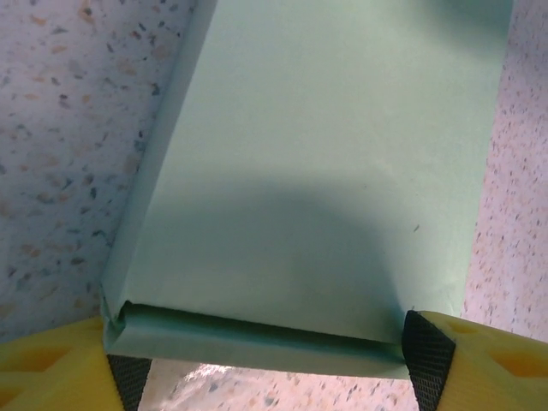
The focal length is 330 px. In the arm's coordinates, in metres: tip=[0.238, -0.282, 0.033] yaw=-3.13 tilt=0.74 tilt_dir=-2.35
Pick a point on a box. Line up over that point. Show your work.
Box: pixel (317, 171)
Going straight down, the gripper lands at: (278, 327)
Error right in the image ≈ 0.005 m
Error up in the image ≈ 0.043 m
Image right, in the arm's axes = (cos(yaw), sin(yaw)) = (cos(-3.13), sin(-3.13)) = (-1.000, -0.012)
Image up, in the arm's axes = (-sin(yaw), cos(yaw)) = (0.012, -1.000)
Move = error right × image right + error up × image up = 0.005 × (-1.000, -0.012) + 0.043 × (0.012, -1.000) = (-0.004, -0.043) m
Goal = tip + move = (0.238, -0.282) + (-0.004, -0.043) = (0.234, -0.325) m
Length of the move = √((-0.004)² + (-0.043)²) = 0.043 m
Lined up before the move (within 0.02 m)? 0.043 ≥ 0.02, so no
